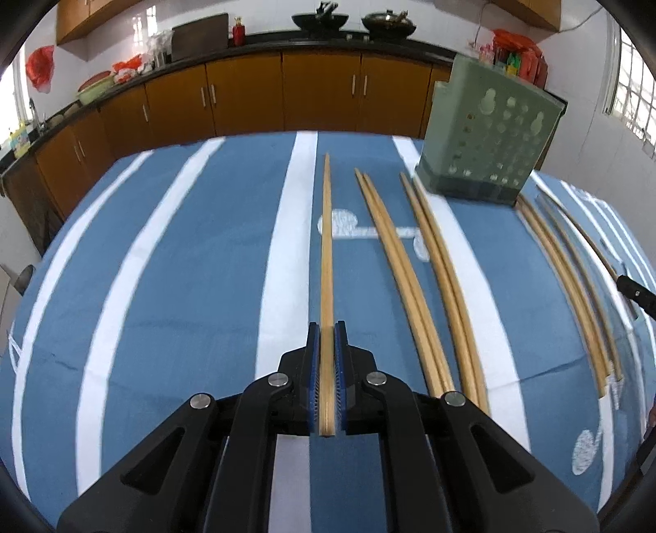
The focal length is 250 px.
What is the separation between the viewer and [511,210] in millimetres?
231

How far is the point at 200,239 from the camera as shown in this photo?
0.597 feet

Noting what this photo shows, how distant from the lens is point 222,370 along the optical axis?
121mm

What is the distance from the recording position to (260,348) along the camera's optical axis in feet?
0.430

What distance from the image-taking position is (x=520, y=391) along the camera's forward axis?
0.111 metres

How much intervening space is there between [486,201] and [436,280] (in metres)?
0.147

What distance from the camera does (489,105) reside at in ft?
0.490

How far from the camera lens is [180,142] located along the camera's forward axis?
1.130 m

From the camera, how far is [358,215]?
0.205 metres

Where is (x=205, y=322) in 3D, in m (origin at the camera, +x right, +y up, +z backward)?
(-0.074, -0.034, -0.138)

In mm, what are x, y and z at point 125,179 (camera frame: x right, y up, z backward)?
(-276, 119, -250)

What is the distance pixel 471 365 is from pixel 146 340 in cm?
19.8

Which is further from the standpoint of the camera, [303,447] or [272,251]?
[272,251]

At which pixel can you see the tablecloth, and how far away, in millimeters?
(185, 266), 164 millimeters

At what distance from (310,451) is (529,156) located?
0.312 meters

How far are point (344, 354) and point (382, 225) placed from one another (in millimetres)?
125

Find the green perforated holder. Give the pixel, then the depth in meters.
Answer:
[488, 135], 0.174 meters

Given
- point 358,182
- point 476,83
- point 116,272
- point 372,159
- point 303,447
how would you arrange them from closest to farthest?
1. point 303,447
2. point 476,83
3. point 116,272
4. point 358,182
5. point 372,159

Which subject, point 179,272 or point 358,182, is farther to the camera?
point 358,182
